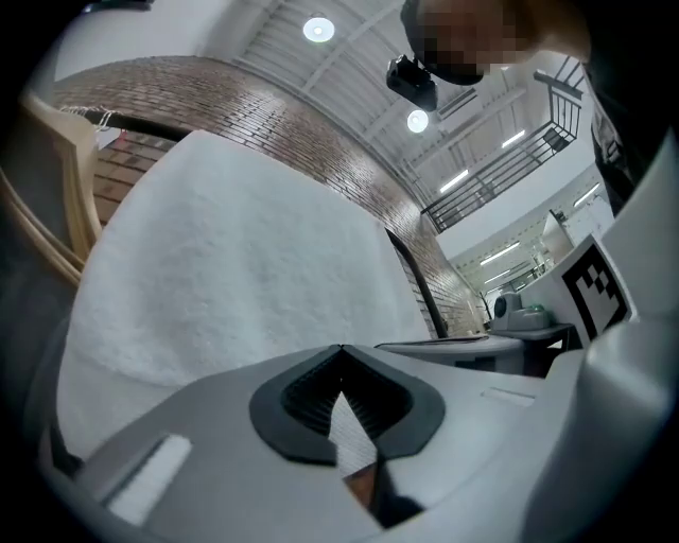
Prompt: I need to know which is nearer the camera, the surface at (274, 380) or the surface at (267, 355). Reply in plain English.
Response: Between the surface at (274, 380) and the surface at (267, 355), the lens is nearest to the surface at (274, 380).

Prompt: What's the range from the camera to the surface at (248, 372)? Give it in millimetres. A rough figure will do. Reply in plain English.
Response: From the viewpoint of this photo, the surface at (248, 372) is 67 mm away.

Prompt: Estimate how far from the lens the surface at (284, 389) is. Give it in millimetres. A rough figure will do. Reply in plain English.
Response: From the viewpoint of this photo, the surface at (284, 389) is 58 mm away.

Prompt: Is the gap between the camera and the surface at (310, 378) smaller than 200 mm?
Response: Yes

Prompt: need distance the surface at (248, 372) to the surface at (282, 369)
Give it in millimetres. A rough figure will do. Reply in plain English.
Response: The surface at (282, 369) lies at a distance from the surface at (248, 372) of about 18 mm.

